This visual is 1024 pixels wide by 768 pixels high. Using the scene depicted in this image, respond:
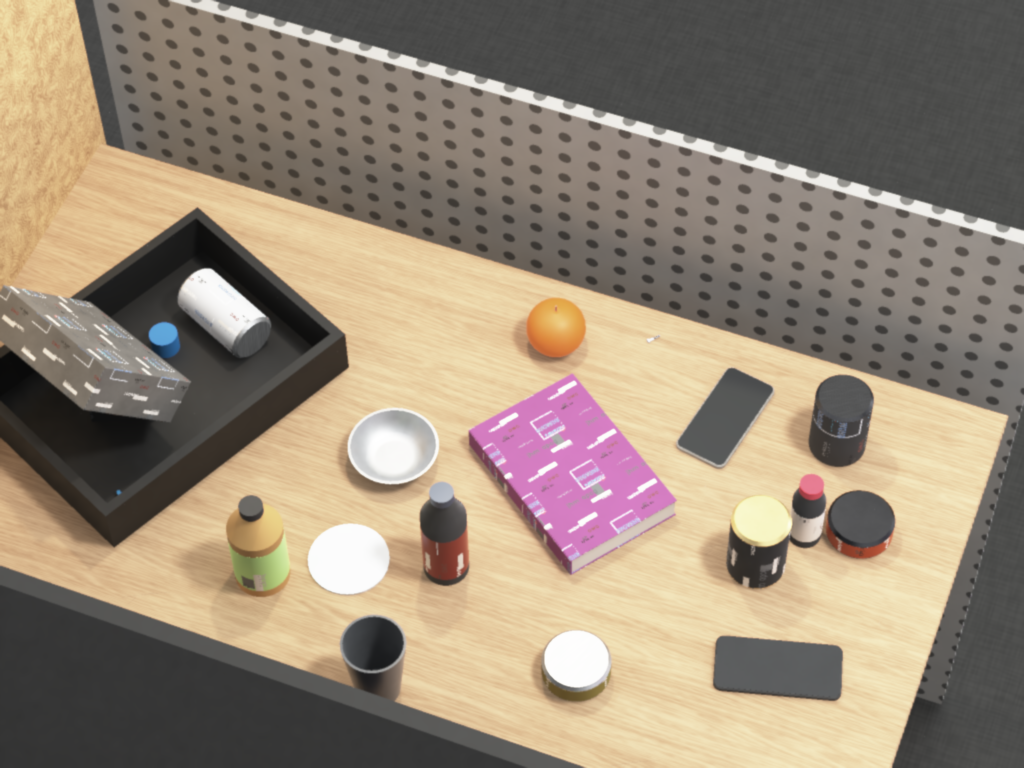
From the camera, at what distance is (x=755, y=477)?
10.601 ft

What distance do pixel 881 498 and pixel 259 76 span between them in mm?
1028

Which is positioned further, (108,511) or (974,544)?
(974,544)

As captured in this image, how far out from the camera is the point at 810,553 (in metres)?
3.17

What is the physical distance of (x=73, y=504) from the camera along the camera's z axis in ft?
10.52

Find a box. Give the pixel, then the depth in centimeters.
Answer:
(89, 355), 308.2 centimeters

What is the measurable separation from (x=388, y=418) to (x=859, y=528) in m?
0.62

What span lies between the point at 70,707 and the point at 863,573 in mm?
1030

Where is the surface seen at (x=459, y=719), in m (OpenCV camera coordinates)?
(-0.063, 0.405, 3.036)

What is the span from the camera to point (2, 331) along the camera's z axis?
3.17 meters

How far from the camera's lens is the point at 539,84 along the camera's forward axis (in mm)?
4874

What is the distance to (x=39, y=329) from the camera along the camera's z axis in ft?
10.28

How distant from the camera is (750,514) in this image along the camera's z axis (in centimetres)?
306.9

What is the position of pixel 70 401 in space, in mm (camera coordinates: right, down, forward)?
(-582, 23, 3310)

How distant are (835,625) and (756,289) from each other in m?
0.53

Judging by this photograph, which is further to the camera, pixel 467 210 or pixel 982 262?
pixel 467 210

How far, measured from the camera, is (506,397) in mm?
3308

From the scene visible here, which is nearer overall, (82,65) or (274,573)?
(274,573)

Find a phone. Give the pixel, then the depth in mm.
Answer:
[778,668], 3062 mm
